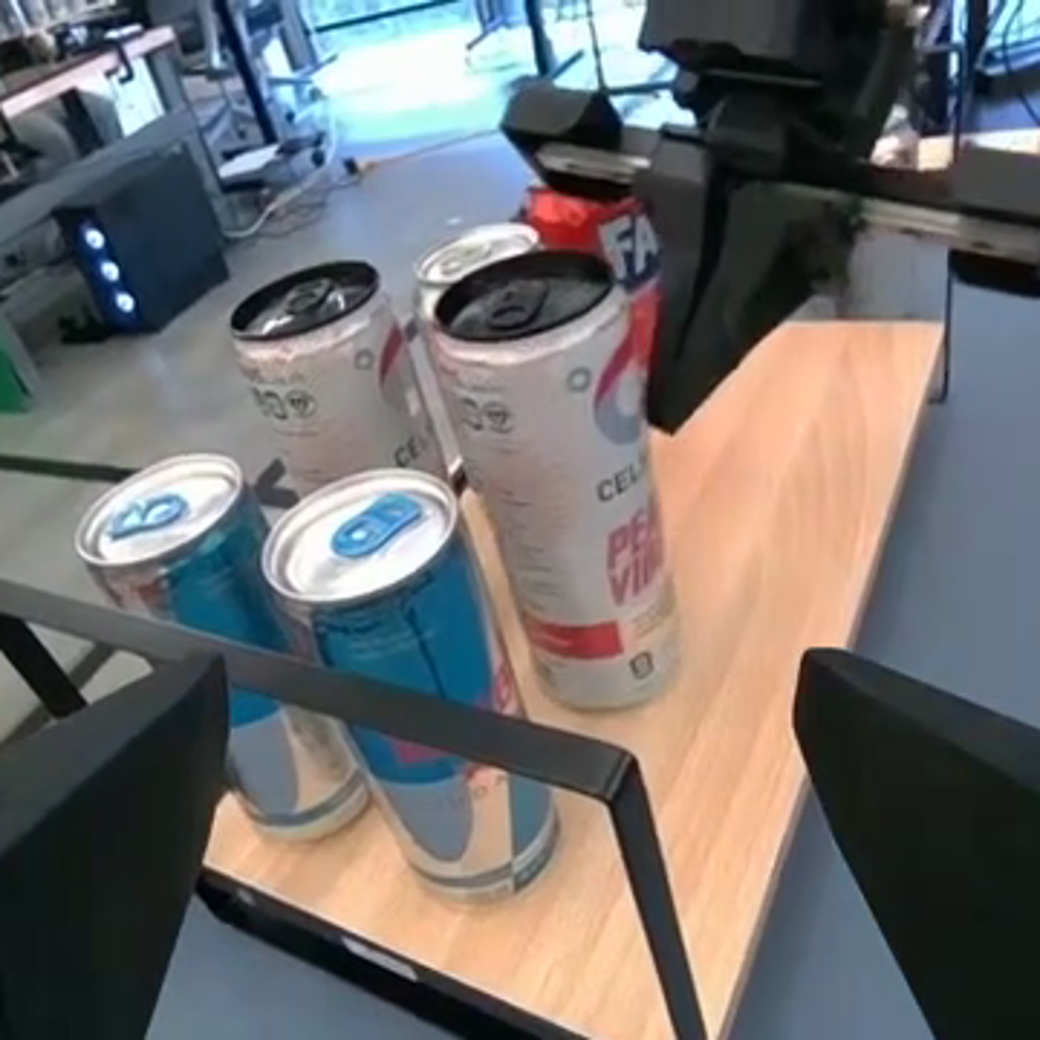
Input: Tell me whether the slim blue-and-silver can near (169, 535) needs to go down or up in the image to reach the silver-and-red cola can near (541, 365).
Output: Up.
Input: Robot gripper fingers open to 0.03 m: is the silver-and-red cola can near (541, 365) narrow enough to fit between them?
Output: Nope.
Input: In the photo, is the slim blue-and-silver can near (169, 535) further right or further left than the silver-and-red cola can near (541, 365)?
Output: Left.
